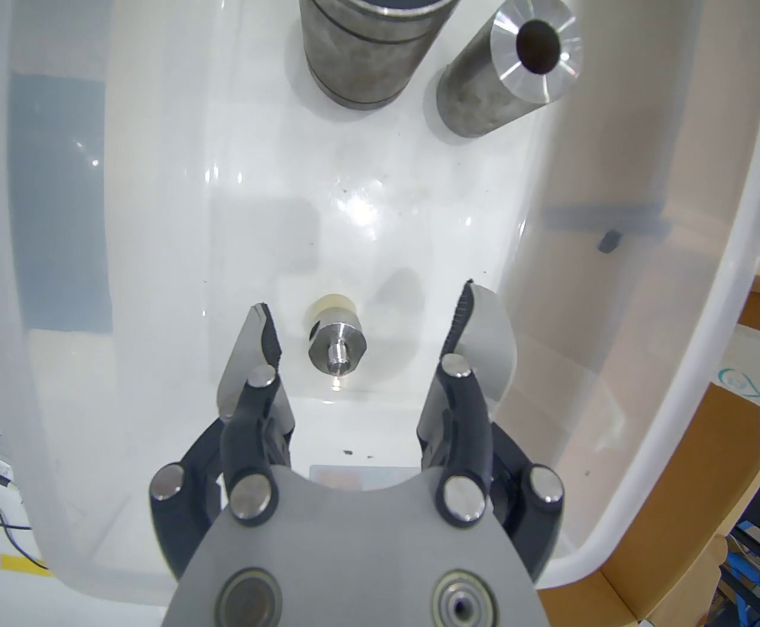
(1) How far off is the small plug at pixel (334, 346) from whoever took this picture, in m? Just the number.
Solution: 0.117
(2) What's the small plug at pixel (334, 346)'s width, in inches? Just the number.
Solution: 0.9
